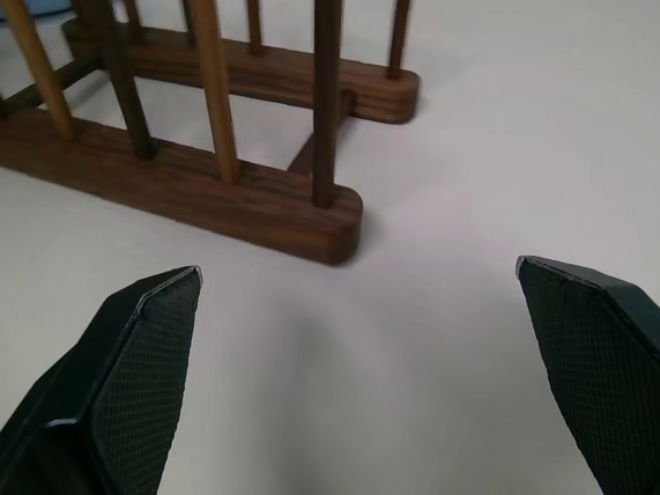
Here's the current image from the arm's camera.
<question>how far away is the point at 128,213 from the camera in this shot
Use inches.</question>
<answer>8.0 inches.</answer>
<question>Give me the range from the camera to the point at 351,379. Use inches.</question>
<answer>5.8 inches.</answer>
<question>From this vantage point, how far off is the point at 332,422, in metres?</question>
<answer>0.138 metres.</answer>
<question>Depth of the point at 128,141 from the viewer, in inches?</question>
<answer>7.7 inches.</answer>
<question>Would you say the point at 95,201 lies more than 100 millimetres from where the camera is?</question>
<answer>Yes.</answer>
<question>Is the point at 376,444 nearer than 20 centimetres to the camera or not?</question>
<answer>Yes.</answer>
